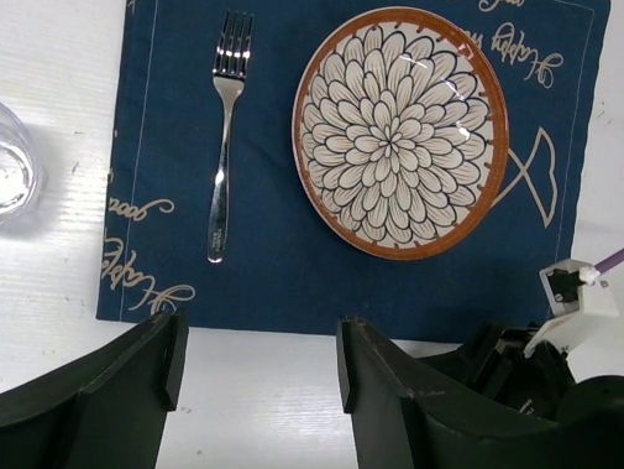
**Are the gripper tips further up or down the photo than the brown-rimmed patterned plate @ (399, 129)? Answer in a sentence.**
The gripper tips are further down in the photo.

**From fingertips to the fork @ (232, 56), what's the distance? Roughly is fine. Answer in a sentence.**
From the fingertips, the distance to the fork comes to 12 inches.

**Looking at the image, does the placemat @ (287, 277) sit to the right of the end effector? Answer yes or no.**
Yes.

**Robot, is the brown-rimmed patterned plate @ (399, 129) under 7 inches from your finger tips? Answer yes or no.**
No.

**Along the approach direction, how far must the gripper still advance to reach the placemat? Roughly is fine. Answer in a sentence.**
Counting only the direction the gripper points, the placemat is ahead of the jaw tips by 7 inches.

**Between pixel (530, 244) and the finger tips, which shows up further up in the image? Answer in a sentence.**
Pixel (530, 244) is further up in the image.

